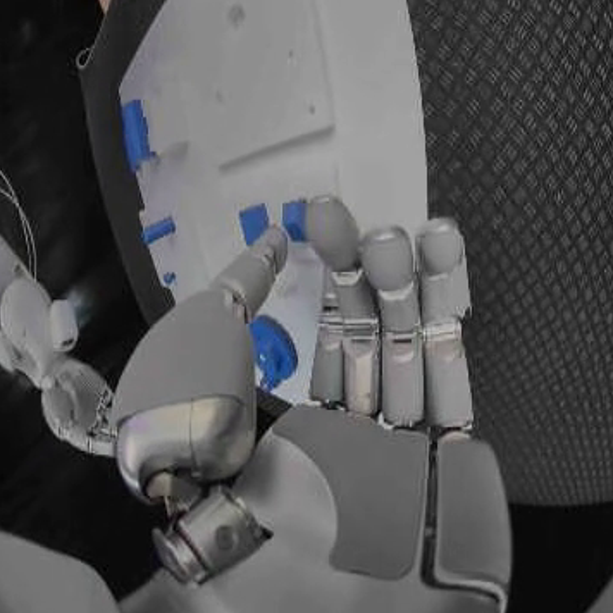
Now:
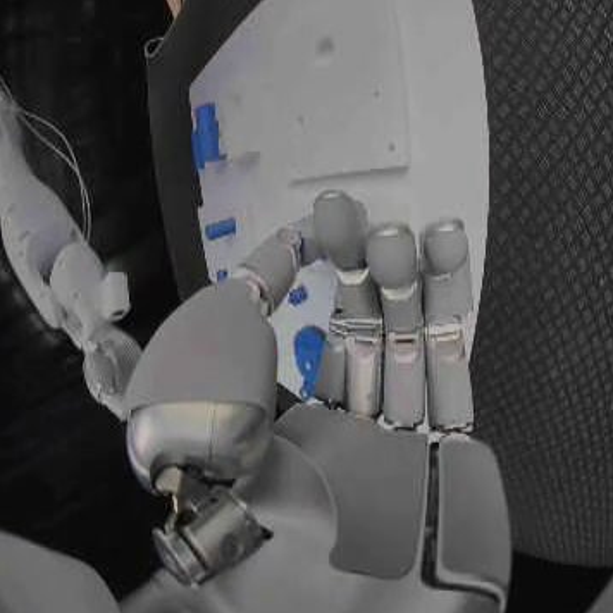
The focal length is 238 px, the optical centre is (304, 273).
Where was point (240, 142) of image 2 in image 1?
[164, 133]
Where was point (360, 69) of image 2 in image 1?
[274, 31]
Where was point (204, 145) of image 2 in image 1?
[134, 145]
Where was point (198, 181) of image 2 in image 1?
[137, 184]
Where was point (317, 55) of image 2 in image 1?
[231, 27]
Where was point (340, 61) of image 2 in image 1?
[253, 27]
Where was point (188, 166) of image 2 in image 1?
[126, 170]
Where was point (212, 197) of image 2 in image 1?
[152, 198]
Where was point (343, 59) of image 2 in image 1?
[256, 25]
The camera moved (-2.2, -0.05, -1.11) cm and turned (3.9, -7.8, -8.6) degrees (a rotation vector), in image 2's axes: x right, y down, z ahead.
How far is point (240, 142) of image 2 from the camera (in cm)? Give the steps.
Match in image 1: (164, 133)
Lens distortion: too large to triangulate
Depth ≈ 22.7 cm
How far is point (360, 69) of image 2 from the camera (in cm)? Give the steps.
Match in image 1: (274, 31)
Lens distortion: too large to triangulate
Depth ≈ 13.2 cm
